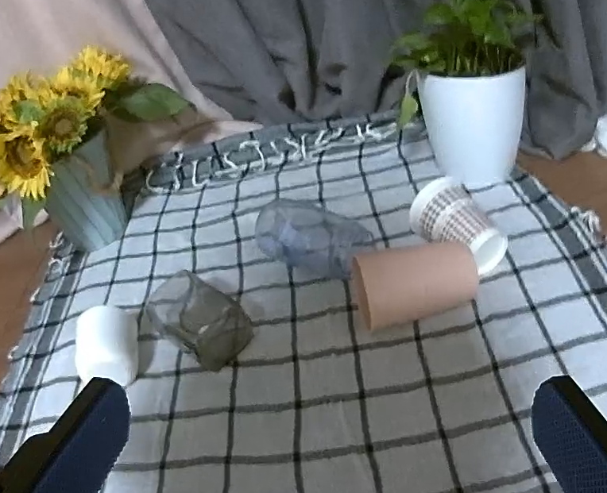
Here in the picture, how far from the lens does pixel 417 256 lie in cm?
42.8

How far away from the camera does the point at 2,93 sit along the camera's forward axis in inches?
21.25

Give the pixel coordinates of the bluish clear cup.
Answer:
(311, 236)

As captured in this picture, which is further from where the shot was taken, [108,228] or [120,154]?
[120,154]

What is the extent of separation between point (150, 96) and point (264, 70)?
0.172 metres

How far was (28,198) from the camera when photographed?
21.73 inches

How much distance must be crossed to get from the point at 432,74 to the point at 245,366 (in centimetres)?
38.7

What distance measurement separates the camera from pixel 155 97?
25.80 inches

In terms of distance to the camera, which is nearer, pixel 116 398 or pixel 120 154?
pixel 116 398

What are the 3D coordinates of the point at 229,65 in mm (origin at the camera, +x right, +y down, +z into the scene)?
(-112, -266, 682)

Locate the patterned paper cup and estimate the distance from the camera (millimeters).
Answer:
(455, 217), 471 millimeters

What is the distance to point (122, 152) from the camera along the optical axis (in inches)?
29.27

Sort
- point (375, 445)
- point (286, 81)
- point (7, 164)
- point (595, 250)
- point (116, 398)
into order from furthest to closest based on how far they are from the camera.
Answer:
point (286, 81) → point (7, 164) → point (595, 250) → point (375, 445) → point (116, 398)

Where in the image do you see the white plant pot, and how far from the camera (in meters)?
(473, 127), 0.547 meters

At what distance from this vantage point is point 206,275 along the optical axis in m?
0.578

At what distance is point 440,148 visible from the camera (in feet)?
1.976

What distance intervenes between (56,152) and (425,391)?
1.573 ft

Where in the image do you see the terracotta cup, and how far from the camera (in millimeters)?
(415,284), 415 millimeters

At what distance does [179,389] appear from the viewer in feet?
1.462

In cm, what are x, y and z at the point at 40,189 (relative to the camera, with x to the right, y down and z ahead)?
(-31.8, -6.8, 52.8)

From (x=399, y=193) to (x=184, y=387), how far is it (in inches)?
14.28
